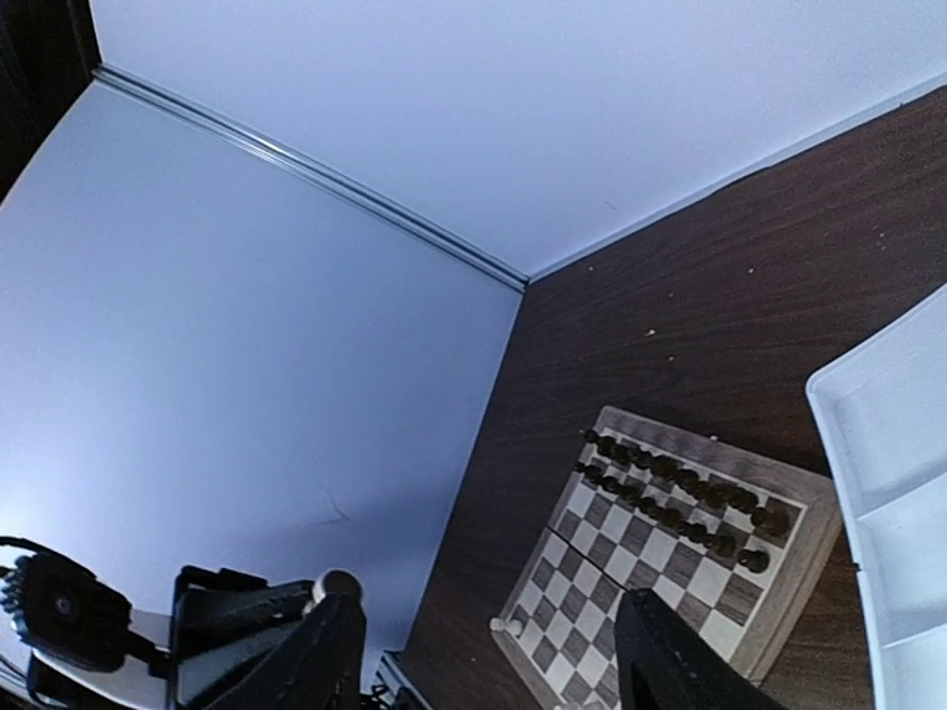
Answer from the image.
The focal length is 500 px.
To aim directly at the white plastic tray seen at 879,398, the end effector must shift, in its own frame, down.
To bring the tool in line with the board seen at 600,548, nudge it right.
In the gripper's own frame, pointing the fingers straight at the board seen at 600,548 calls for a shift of 11 cm to the right and 25 cm down.
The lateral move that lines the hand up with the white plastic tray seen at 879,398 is 27 cm to the right.
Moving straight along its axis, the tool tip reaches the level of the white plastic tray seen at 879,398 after 17 cm.
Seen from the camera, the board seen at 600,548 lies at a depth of 43 cm.
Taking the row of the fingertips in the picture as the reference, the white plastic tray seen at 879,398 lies above it.
